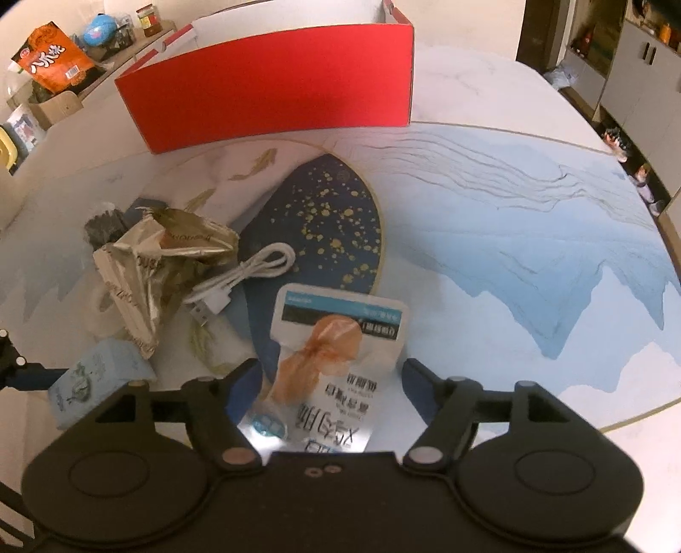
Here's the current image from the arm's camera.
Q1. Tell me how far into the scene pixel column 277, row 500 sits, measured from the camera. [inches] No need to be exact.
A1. Around 2 inches

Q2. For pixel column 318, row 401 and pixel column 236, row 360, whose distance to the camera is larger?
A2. Pixel column 236, row 360

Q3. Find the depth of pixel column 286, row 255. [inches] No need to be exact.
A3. Around 8 inches

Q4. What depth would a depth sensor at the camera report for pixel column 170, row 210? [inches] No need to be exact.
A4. Around 7 inches

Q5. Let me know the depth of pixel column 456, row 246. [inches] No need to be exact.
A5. Around 8 inches

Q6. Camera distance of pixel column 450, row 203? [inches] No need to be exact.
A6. Around 9 inches

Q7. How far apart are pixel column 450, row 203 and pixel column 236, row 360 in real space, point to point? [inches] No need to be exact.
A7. Around 7 inches

